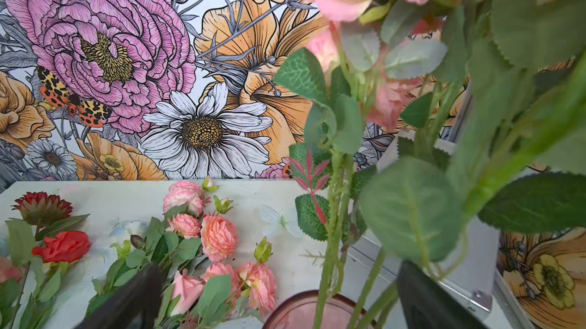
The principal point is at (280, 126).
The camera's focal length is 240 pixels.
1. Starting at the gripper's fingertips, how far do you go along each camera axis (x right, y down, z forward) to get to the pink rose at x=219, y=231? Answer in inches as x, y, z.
(-4.0, 4.0, 12.3)
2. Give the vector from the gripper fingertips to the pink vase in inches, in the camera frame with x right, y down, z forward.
(0.3, 3.2, 3.4)
